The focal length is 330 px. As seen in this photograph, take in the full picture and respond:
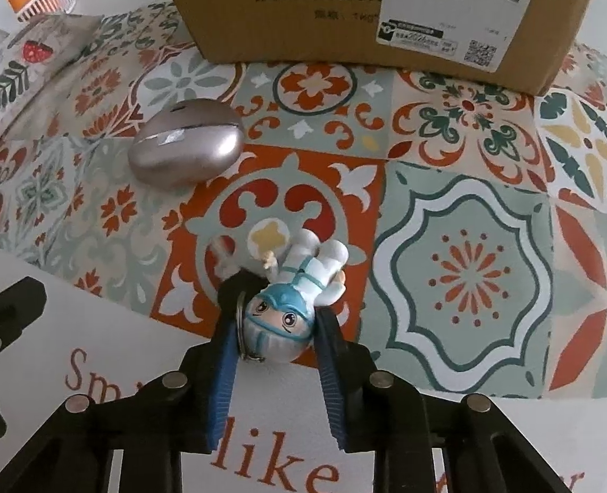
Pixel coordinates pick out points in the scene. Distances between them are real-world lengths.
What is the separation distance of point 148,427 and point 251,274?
9.0 cm

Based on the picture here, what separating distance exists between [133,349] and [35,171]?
180mm

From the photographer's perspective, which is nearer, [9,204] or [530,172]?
[530,172]

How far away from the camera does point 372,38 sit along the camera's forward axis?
0.503 ft

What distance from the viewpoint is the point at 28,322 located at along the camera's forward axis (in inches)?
3.73

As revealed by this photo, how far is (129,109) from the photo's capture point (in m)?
0.20

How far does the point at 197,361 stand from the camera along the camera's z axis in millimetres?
85

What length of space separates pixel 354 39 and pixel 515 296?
15.7cm

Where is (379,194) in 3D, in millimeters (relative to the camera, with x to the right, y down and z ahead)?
(35, -24, 148)

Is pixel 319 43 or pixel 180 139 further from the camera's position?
pixel 319 43

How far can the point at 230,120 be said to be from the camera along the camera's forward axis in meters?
0.15

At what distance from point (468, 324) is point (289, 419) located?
0.08 metres

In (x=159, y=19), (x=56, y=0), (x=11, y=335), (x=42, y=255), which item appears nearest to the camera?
(x=11, y=335)

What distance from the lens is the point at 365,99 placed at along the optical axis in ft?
0.55

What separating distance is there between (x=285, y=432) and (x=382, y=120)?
15.8 cm

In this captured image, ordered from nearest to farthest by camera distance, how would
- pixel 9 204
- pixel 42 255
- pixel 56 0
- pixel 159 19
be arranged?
pixel 42 255, pixel 9 204, pixel 159 19, pixel 56 0

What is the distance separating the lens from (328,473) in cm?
11.0

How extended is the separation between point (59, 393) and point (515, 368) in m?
0.23

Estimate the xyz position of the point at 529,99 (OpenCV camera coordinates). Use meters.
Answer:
(0.149, -0.092, 0.159)

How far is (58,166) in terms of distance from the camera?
0.19 metres

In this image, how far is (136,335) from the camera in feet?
0.46

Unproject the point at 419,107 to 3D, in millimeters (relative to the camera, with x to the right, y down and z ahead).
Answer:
(66, -77, 164)

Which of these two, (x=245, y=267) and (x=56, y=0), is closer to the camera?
(x=245, y=267)
